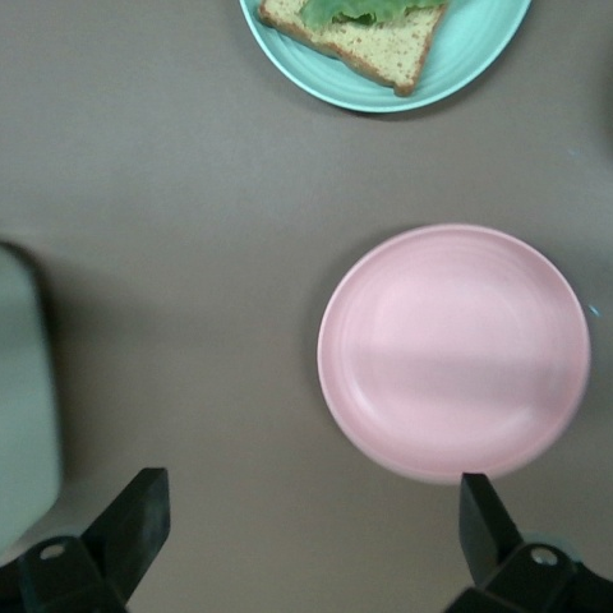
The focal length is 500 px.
Q: Would a 30 cm slot accommodate the pink plate @ x=454, y=348 widthwise?
A: yes
Q: What is the distance between the camera and the pink plate @ x=454, y=348?
A: roughly 39 cm
